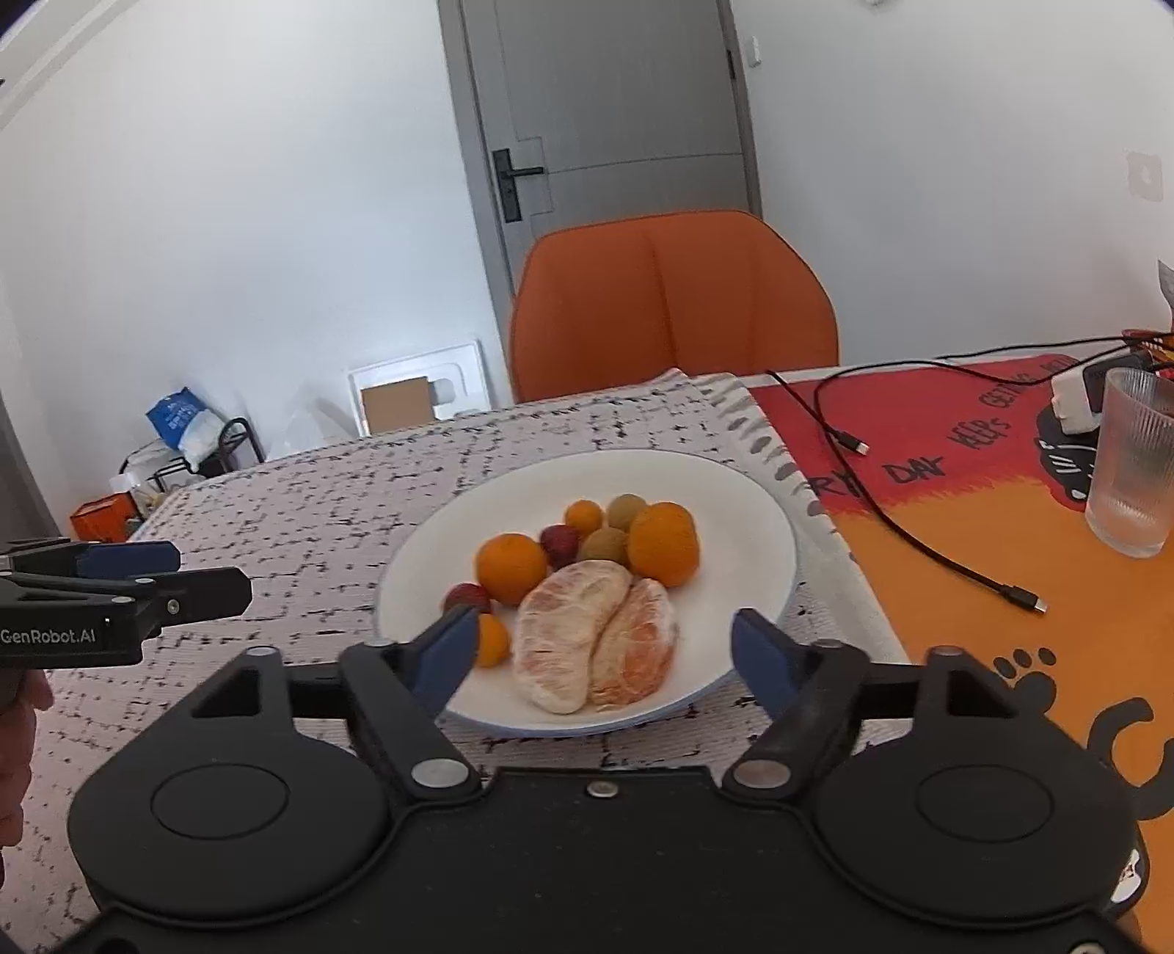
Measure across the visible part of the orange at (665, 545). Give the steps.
Actual size ≈ 3.5 cm
Endpoints: (628, 545), (698, 545)
Apparent size = 698 - 628 = 70 px
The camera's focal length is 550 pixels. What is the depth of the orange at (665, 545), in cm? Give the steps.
Distance from the camera = focal length × actual size / apparent size = 550 × 3.5 / 70 = 27.5 cm
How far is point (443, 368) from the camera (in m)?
1.707
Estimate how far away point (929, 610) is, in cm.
24.0
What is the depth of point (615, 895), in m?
0.039
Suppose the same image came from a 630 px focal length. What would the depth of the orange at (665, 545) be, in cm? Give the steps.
Distance from the camera = focal length × actual size / apparent size = 630 × 3.5 / 70 = 31.5 cm
